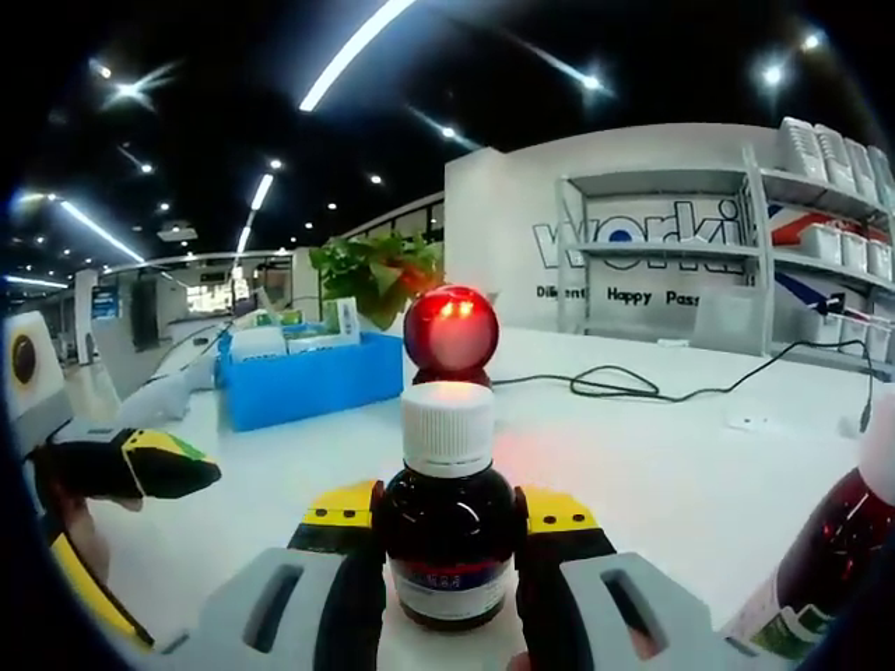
the scanner width estimate (centimeters) = 9.1
the medicine bottle near [448, 526] to the table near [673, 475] straight line (centimeters) = 19.6
the medicine bottle z-depth (centimeters) = 7.4
